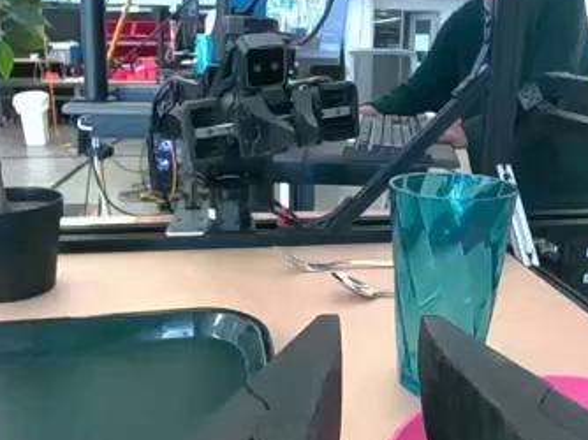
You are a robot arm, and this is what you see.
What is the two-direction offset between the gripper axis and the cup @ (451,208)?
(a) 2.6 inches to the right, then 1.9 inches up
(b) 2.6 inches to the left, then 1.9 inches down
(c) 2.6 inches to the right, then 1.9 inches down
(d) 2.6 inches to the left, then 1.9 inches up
(c) 2.6 inches to the right, then 1.9 inches down

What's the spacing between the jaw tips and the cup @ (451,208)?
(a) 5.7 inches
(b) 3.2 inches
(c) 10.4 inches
(c) 10.4 inches

